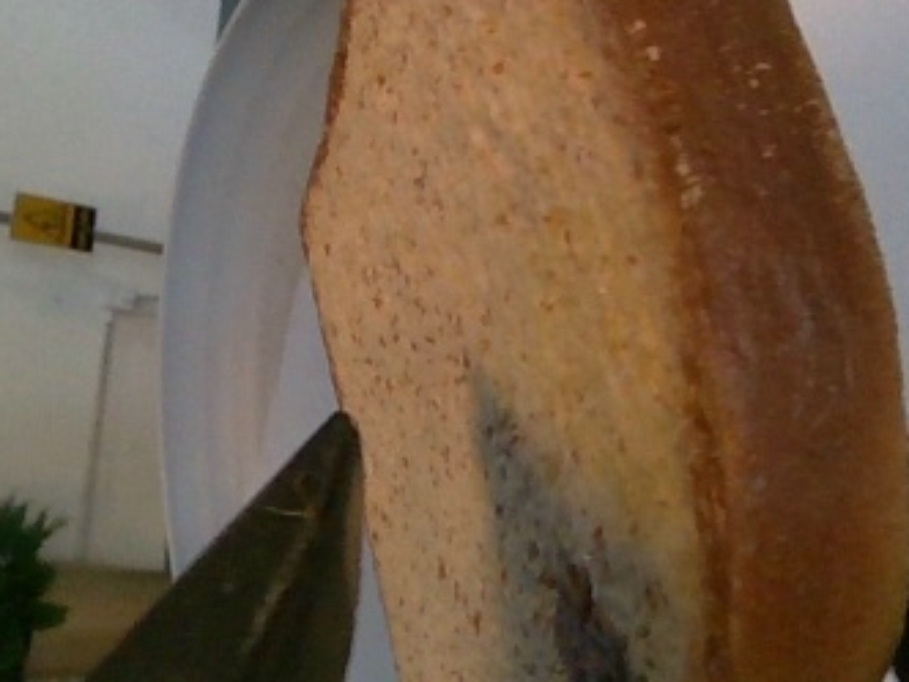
Looking through the wrist camera, do I go up or down to face the bread head-on?
[A] down
[B] up
-> [B]
